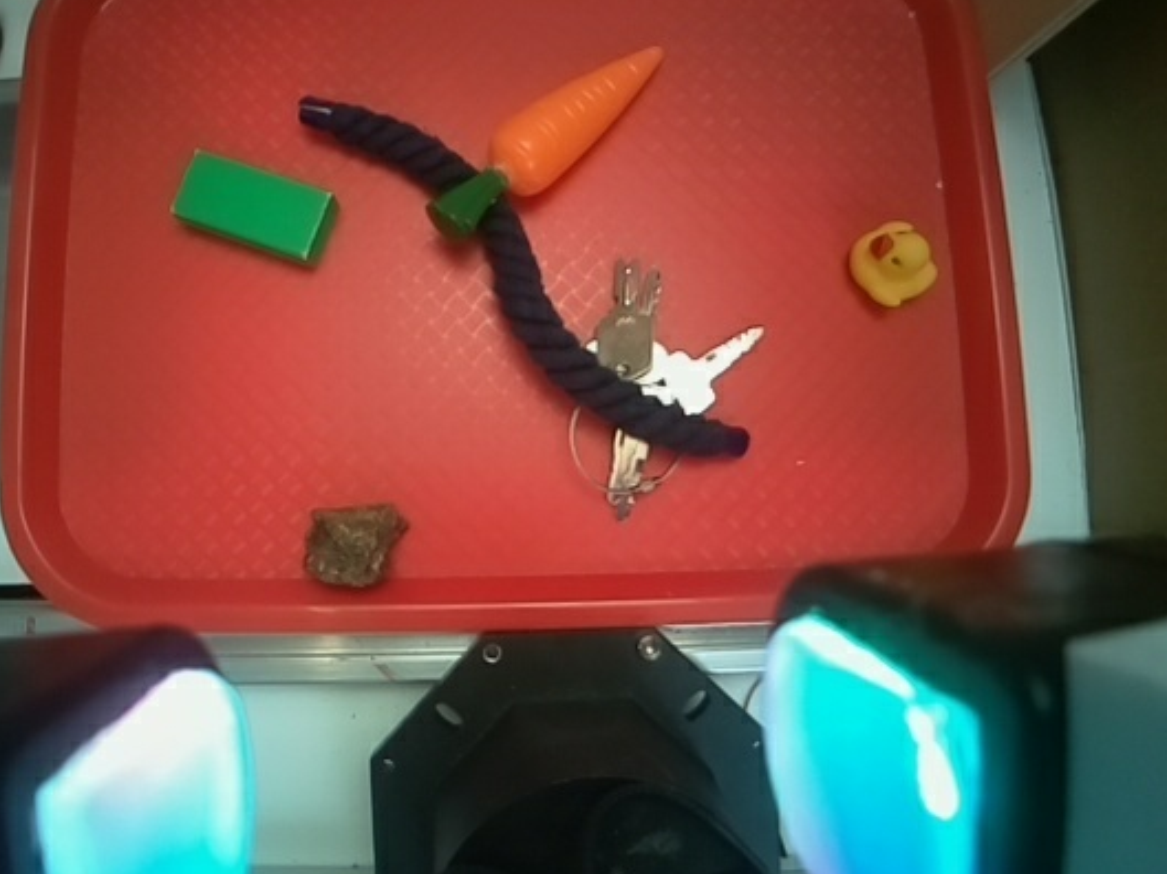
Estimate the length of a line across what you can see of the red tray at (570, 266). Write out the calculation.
True size ≈ 40.3 cm
Edge pixels: (10, 271), (1007, 263)
Apparent size = √((1007 - 10)² + (271 - 263)²) = 997 px
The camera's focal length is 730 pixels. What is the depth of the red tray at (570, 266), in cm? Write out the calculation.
Distance from the camera = focal length · true size / apparent size = 730 · 40.3 / 997 = 29.5 cm
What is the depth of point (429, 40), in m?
0.303
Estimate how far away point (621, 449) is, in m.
0.287
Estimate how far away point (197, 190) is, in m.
0.287
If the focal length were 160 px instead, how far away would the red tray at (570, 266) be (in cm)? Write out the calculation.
Distance from the camera = focal length · true size / apparent size = 160 · 40.3 / 997 = 6.5 cm
